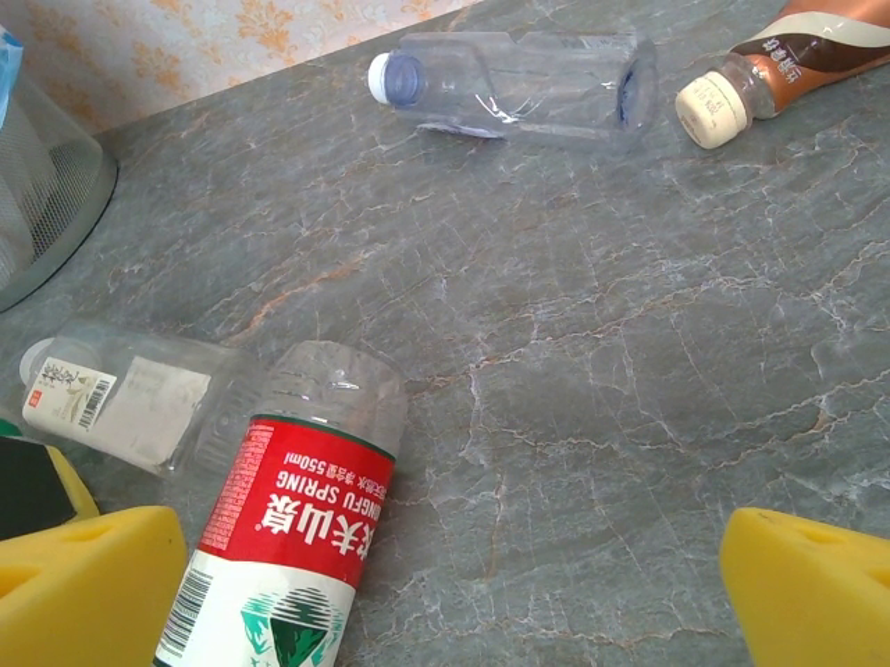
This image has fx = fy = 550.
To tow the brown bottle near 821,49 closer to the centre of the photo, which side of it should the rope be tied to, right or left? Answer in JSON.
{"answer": "left"}
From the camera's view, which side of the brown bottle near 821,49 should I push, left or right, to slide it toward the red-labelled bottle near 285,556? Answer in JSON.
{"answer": "right"}
